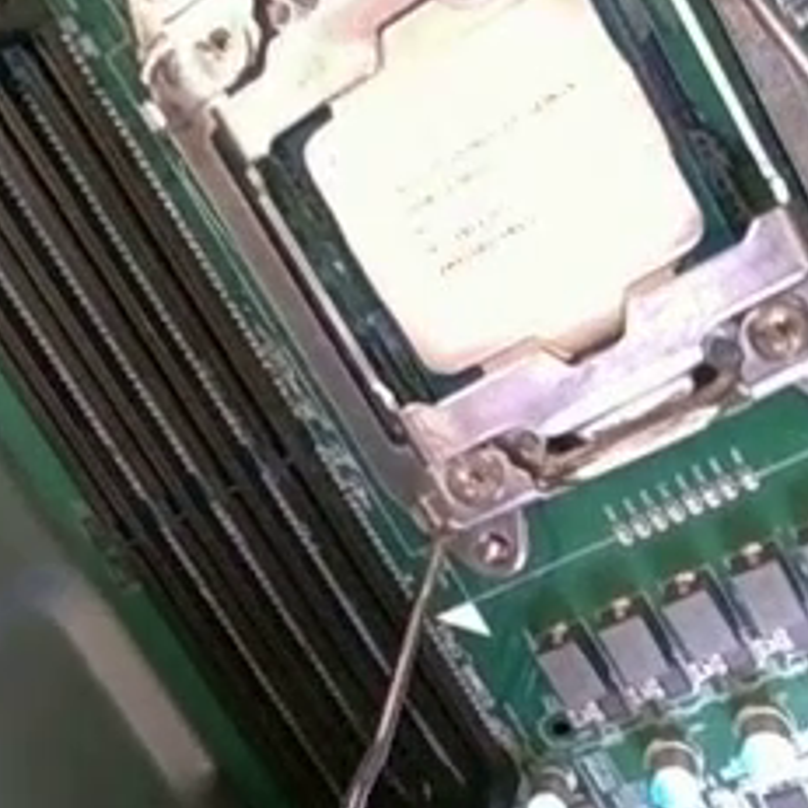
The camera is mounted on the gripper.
(1) How wide do my fingers need to spread to hold the cpu? In cm, please.
Solution: 4.2 centimeters wide.
(2) Report the depth value at the cpu. In cm, please.
Solution: Roughly 18.1 centimeters from the viewpoint.
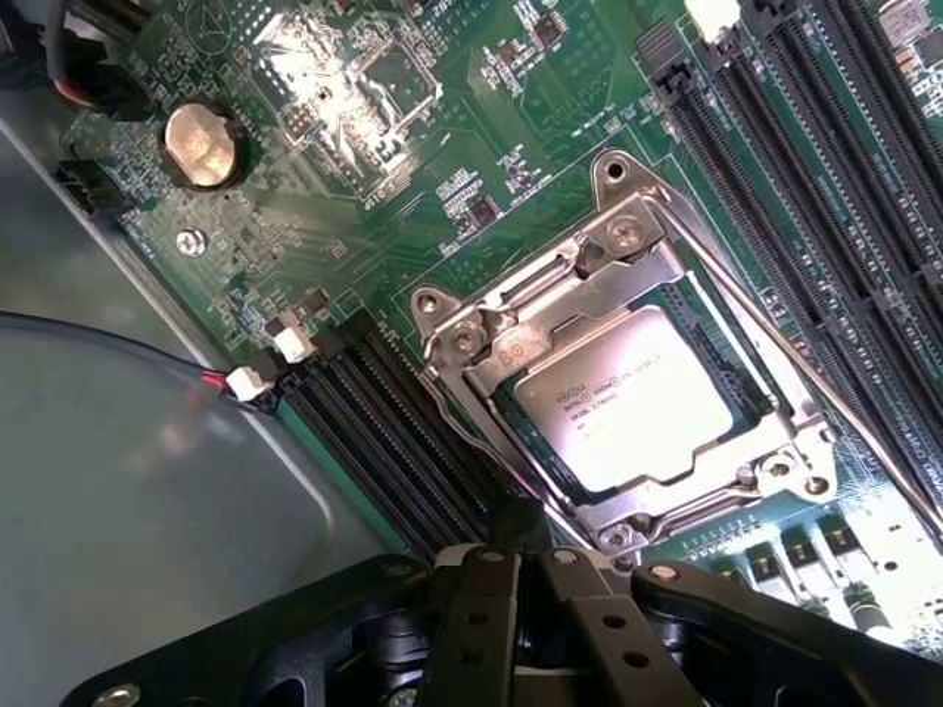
(3) How wide do my fingers need to spread to hold the round coin battery? In cm, please.
Solution: 2.1 centimeters wide.
(4) Report the depth value at the cpu. In cm, please.
Solution: Roughly 14.3 centimeters from the viewpoint.
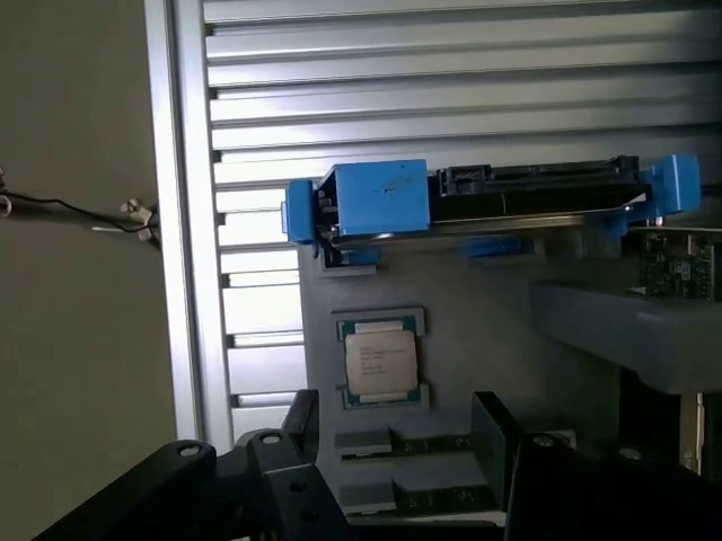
(5) Report the depth value at the cpu. In cm, please.
Solution: Roughly 26.0 centimeters from the viewpoint.
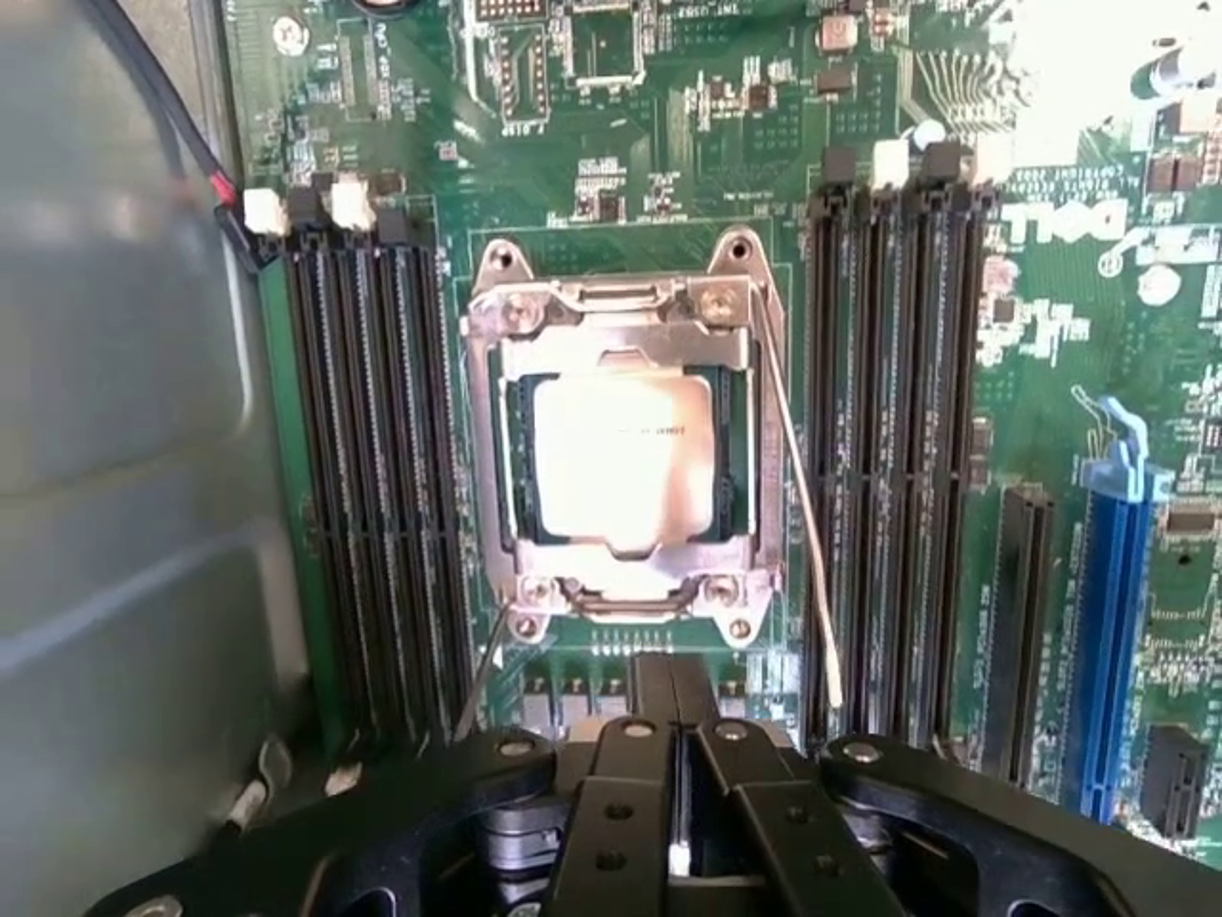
(6) Report the depth value at the metal-framed socket. In cm, please.
Solution: Roughly 17.6 centimeters from the viewpoint.
